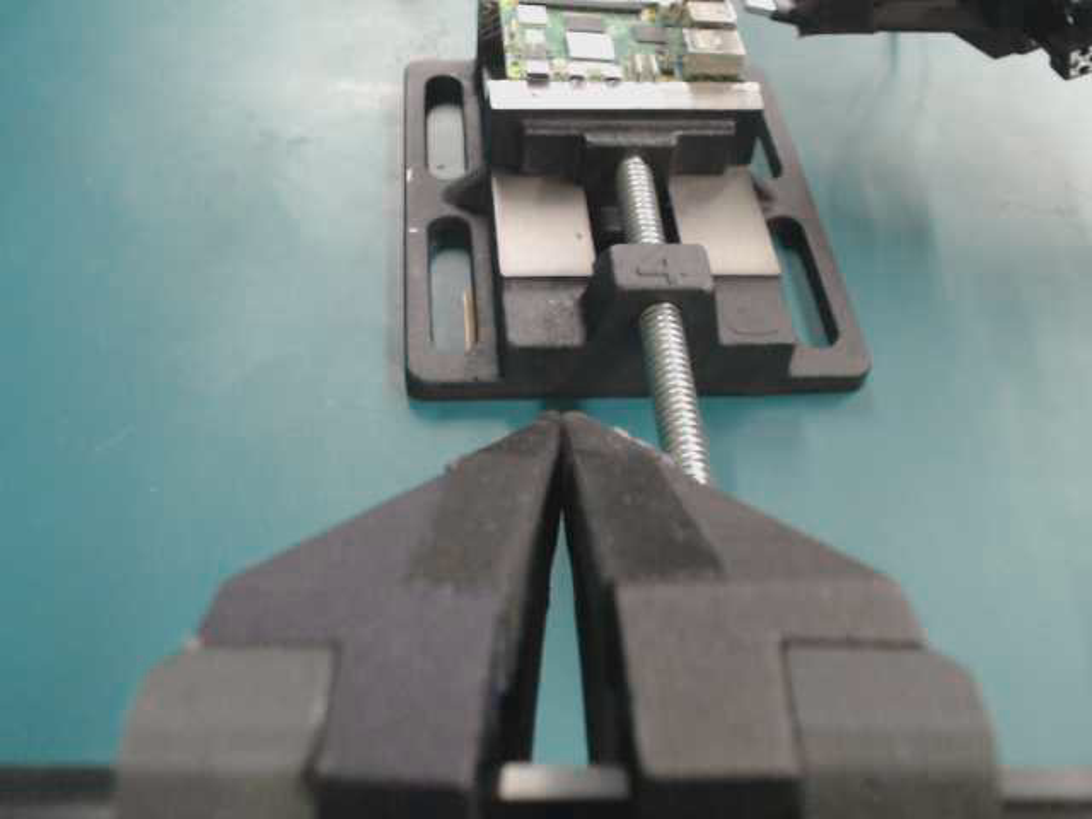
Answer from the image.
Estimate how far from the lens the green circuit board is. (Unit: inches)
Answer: 16.7 inches
